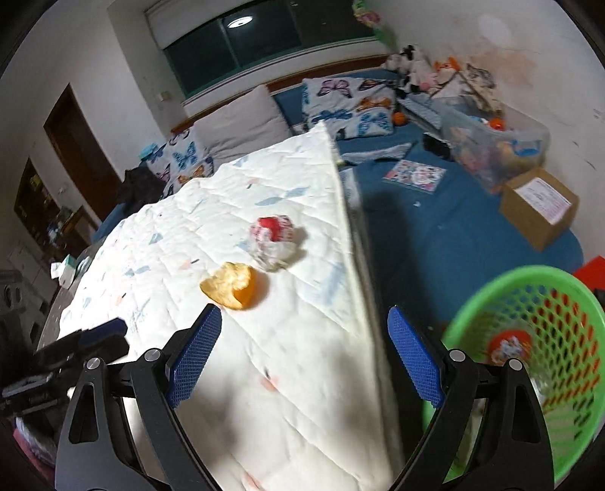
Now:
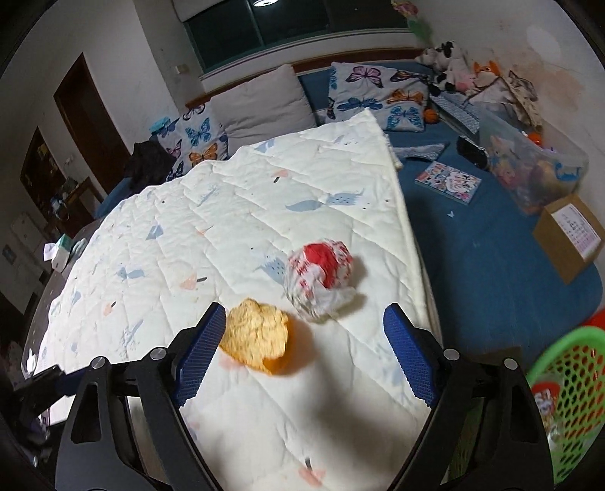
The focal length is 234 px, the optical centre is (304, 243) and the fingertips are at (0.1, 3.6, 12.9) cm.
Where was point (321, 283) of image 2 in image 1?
[269, 238]
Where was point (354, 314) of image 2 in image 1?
[298, 263]
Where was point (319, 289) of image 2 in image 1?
[268, 242]
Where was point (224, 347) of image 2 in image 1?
[210, 296]
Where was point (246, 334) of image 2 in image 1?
[225, 287]
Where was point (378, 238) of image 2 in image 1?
[318, 214]
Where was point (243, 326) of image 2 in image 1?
[223, 283]
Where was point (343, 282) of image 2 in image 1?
[287, 240]
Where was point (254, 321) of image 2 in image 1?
[231, 278]
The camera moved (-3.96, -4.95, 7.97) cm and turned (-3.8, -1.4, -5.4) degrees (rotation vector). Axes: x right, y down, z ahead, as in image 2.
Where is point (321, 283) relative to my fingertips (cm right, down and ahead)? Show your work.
Same point in image 1: (269, 238)
Lens distortion: small
Corrected for the turn = (269, 238) rotated by (3.8, 1.4, 5.4) degrees = (276, 219)
Parallax in y = 219 - 283 = -64 px
Pixels from centre = 219 - 243 = -24 px
Depth = (focal length · move down - pixels from centre · move ahead) / parallax = (234 · (-4.95) - (-24) · 7.97) / (-64) = (-1158.3 - (-191.28)) / (-64) = -967.02 / (-64) = 15.1 cm
Right of the camera = (x - centre x) · depth / focal length = (321 - 304) · 15.1 / 234 = 1.1 cm
Down from the camera = (y - centre y) · depth / focal length = (283 - 243) · 15.1 / 234 = 2.6 cm
From the fingertips = (right, down, depth) - fingertips = (1.1, 2.6, 15.1) - (0.1, 3.6, 12.9) = (1.0, -1.0, 2.2) cm
Is that point where the fingertips would close? no
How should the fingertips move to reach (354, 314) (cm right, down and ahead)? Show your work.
Same point in image 1: (298, 263)
Lens distortion: small
Corrected for the turn = (298, 263) rotated by (3.8, 1.4, 5.4) degrees = (303, 247)
Parallax in y = 247 - 314 = -67 px
Pixels from centre = 247 - 243 = 4 px
Depth = (focal length · move down - pixels from centre · move ahead) / parallax = (234 · (-4.95) - 4 · 7.97) / (-67) = (-1158.3 - 31.88) / (-67) = -1190.18 / (-67) = 17.8 cm
Right of the camera ≈ 4.0 cm
Down from the camera ≈ 5.6 cm
From the fingertips = (right, down, depth) - fingertips = (4.0, 5.6, 17.8) - (0.1, 3.6, 12.9) = (3.9, 2.0, 4.9) cm
Is that point where the fingertips would close? no
